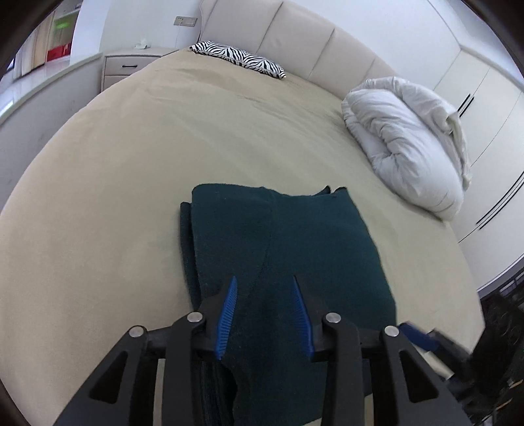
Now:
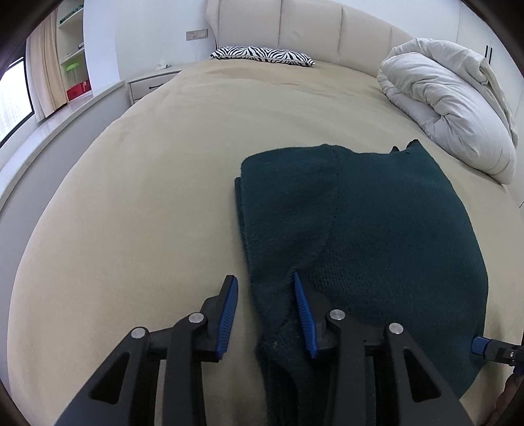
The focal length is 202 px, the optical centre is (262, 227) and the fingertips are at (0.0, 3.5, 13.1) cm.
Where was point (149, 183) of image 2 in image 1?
[107, 193]
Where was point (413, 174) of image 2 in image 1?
[334, 217]
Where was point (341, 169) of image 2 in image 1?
[274, 207]
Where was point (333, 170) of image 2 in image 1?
[268, 207]
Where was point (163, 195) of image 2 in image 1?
[119, 207]
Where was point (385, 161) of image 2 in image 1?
[313, 203]
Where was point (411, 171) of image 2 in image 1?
[333, 214]
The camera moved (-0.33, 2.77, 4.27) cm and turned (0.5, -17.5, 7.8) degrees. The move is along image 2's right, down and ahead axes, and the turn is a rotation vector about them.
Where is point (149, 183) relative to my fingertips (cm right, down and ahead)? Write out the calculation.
Match in image 1: (107, 193)
Lens distortion: too large to triangulate
Depth ≈ 16.7 cm
Right of the camera ≈ -10.7 cm
Down from the camera ≈ -4.2 cm
From the fingertips = (right, down, depth) - fingertips = (-10.7, -4.2, 16.7) - (0.0, 3.5, 13.1) = (-10.7, -7.7, 3.6) cm
Would the fingertips close on that exact spot? no
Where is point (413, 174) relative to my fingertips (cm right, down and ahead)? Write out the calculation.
Match in image 1: (334, 217)
Lens distortion: too large to triangulate
Depth ≈ 16.0 cm
Right of the camera ≈ 15.6 cm
Down from the camera ≈ -5.4 cm
From the fingertips = (right, down, depth) - fingertips = (15.6, -5.4, 16.0) - (0.0, 3.5, 13.1) = (15.6, -8.9, 2.9) cm
Would the fingertips close on that exact spot? no
